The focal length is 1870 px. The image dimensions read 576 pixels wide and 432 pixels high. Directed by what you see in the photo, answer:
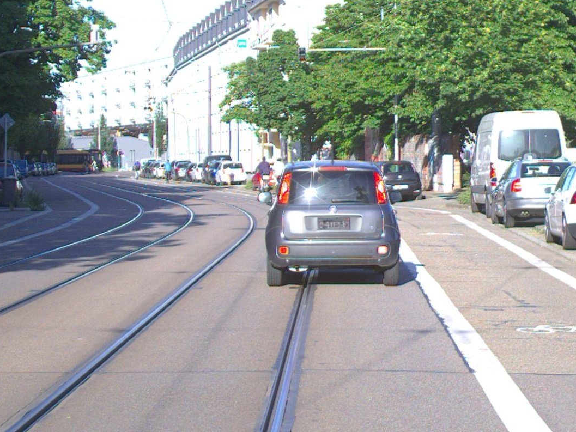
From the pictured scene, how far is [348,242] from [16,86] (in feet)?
179

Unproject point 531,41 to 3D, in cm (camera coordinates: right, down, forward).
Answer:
(696, -495, 5308)

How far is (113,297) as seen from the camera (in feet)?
70.5

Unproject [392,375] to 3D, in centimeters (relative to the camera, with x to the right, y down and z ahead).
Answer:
(76, 115, 1360)

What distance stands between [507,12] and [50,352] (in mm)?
39623

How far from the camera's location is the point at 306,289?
22.5 m

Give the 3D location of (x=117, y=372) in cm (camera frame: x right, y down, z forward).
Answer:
(-126, 115, 1390)

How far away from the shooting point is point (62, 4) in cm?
7335

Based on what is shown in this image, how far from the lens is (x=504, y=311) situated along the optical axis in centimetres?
1969

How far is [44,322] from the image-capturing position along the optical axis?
18128 millimetres

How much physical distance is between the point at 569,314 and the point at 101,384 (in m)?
7.26

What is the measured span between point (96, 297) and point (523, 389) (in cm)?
927

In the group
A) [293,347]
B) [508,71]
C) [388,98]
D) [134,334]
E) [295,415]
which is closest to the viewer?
[295,415]

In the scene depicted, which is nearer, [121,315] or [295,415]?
[295,415]

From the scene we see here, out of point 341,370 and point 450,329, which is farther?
point 450,329

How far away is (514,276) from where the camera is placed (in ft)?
83.2

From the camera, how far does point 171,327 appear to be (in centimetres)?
1757

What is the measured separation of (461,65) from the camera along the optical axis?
54.6 m

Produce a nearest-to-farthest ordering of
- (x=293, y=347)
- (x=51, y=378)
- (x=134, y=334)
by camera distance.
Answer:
(x=51, y=378) < (x=293, y=347) < (x=134, y=334)

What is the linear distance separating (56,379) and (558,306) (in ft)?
27.8

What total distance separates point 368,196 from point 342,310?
8.22ft

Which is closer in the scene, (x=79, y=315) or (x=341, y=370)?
(x=341, y=370)

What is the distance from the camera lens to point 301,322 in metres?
18.0
